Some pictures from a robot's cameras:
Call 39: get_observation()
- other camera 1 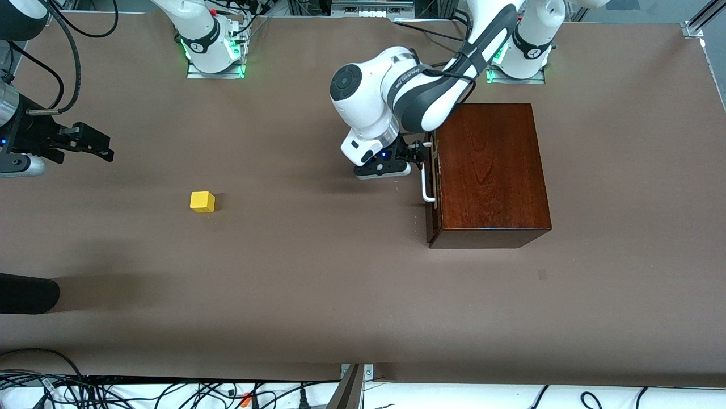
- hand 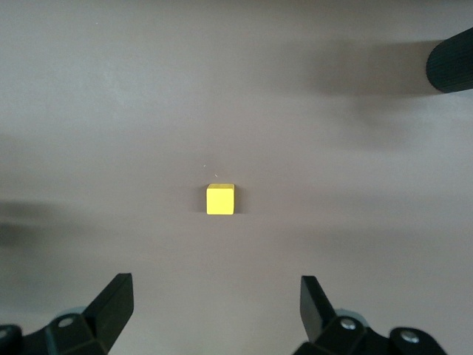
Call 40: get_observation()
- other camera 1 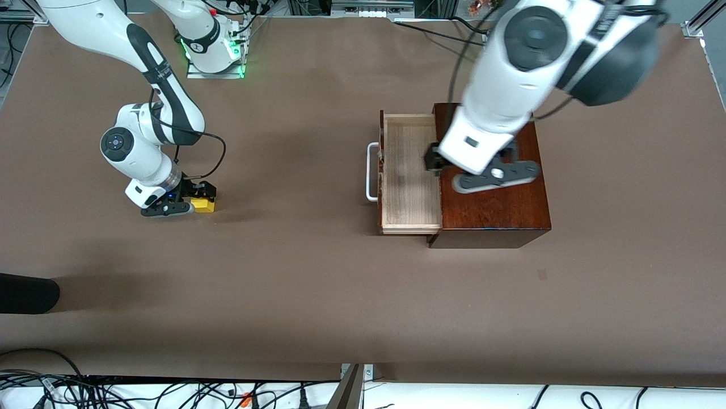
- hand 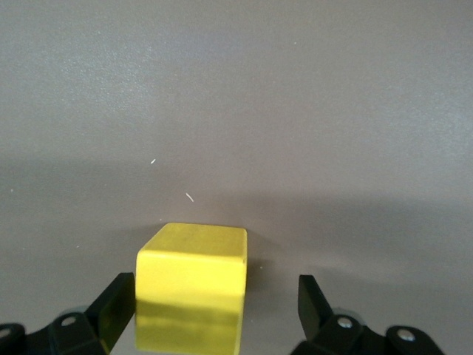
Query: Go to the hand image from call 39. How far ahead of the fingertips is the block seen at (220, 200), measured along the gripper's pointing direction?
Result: roughly 0.365 m
